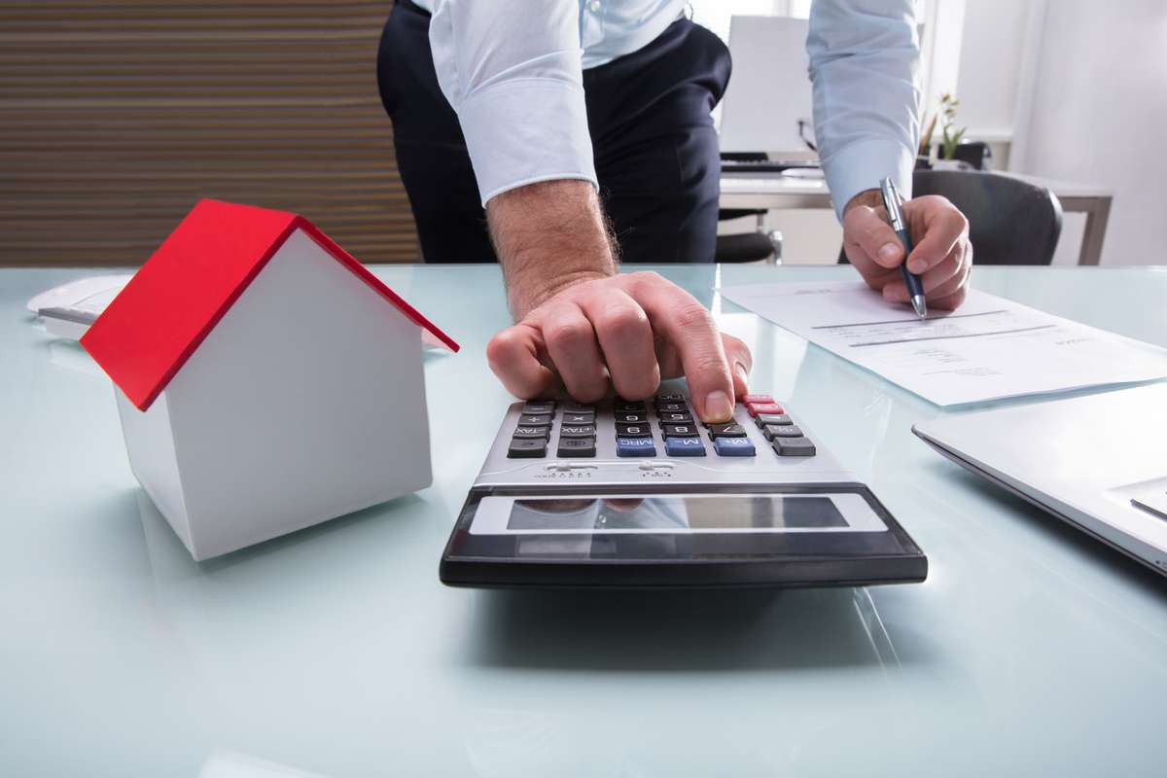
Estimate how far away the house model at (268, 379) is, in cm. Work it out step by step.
Edge pixels: (151, 256), (425, 489)
True span ≈ 12.3 cm
Span in pixels = √((425 − 151)² + (489 − 256)²) = 360 px
Focal length ≈ 770 px
Depth = focal length × true span ÷ span in pixels = 770 × 12.3 ÷ 360 = 26.3 cm
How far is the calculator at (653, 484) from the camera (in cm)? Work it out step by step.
Edge pixels: (441, 558), (927, 558)
True span ≈ 15.3 cm
Span in pixels = 927 − 441 = 486 px
Depth = focal length × true span ÷ span in pixels = 770 × 15.3 ÷ 486 = 24.2 cm
